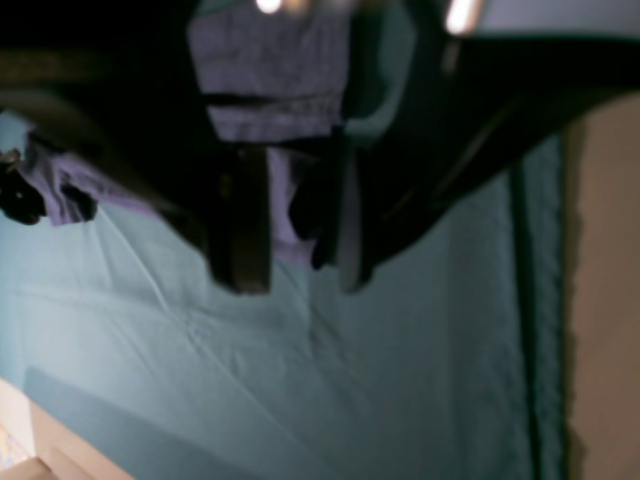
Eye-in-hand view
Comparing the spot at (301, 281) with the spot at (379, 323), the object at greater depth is the spot at (301, 281).
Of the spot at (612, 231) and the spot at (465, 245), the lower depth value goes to the spot at (612, 231).
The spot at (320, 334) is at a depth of 0.286 m.
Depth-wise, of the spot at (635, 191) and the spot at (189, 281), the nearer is the spot at (635, 191).
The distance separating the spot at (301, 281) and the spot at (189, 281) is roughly 0.166 m.
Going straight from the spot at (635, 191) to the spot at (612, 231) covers 0.021 m.
